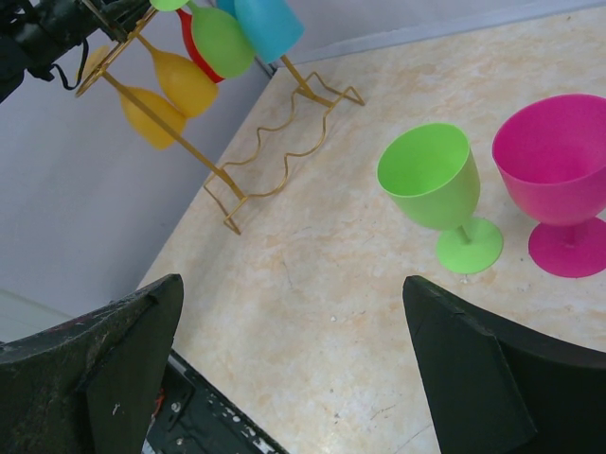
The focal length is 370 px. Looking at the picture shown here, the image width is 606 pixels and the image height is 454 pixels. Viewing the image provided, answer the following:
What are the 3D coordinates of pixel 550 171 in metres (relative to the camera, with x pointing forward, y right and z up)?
(0.321, 0.217, 0.051)

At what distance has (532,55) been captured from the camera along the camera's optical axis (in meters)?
0.525

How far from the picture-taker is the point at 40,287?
0.744 metres

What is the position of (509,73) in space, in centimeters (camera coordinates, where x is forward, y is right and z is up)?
(53.2, 30.0, 22.8)

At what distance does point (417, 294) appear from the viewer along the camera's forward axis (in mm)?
133

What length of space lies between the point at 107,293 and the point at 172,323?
810 mm

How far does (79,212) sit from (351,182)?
57.4 cm

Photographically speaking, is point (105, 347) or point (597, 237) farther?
point (597, 237)

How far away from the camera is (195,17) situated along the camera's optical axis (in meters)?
0.524

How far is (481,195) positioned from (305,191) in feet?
0.964

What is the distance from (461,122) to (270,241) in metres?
0.352

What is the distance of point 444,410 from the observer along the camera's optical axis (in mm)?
109

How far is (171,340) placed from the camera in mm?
137

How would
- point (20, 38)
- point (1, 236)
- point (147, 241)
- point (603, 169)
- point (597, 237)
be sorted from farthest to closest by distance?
point (147, 241) > point (1, 236) > point (20, 38) > point (597, 237) > point (603, 169)

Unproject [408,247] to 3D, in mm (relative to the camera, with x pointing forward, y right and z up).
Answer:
(481, 137, -22)

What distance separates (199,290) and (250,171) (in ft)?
0.890

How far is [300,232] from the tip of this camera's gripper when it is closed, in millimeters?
462

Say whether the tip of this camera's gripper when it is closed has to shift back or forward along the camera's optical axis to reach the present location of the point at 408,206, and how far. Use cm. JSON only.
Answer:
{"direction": "forward", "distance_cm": 18.0}

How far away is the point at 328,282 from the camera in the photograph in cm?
52.7

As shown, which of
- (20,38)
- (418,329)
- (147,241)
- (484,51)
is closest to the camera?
(418,329)

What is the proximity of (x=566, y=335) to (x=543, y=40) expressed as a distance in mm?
428

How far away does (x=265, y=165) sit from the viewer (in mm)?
769

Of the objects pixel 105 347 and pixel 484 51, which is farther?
pixel 484 51

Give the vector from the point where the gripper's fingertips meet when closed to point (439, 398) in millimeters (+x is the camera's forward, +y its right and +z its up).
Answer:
(-37, 45, -31)

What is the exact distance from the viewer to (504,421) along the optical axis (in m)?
0.078

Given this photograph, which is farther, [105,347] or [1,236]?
[1,236]

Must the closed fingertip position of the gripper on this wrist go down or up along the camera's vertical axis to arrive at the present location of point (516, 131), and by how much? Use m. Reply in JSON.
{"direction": "up", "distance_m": 0.099}
